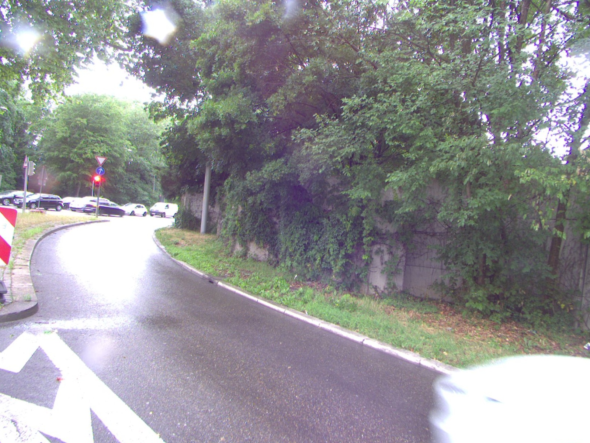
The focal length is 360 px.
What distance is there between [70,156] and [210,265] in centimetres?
5106

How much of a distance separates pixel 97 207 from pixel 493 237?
3530 cm

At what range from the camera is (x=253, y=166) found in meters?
10.7

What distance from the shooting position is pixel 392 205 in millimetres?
8763

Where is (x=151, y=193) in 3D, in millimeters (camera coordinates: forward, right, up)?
(68289, -26516, 4881)

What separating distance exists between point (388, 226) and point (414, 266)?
1.59 metres

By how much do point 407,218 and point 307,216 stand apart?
287 cm

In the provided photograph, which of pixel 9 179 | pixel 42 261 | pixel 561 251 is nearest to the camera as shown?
pixel 561 251

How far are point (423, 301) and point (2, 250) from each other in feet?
27.3

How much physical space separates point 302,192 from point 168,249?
7.28 m

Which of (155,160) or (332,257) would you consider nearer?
(332,257)

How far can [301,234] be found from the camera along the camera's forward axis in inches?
393

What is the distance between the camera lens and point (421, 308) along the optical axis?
8020mm

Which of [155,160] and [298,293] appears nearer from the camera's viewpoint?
[298,293]

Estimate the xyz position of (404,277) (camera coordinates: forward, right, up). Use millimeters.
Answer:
(9429, 2880, -1414)

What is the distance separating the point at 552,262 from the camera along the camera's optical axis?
23.8 ft

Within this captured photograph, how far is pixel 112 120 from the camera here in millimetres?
60517

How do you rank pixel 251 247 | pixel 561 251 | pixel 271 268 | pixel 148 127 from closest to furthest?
pixel 561 251 < pixel 271 268 < pixel 251 247 < pixel 148 127

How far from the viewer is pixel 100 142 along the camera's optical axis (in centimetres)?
5463

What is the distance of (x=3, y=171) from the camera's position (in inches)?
2082

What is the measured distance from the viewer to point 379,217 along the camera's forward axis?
9.18 metres

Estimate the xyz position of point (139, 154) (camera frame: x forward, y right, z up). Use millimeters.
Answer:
(65474, -27382, 11328)

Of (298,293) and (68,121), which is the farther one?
(68,121)
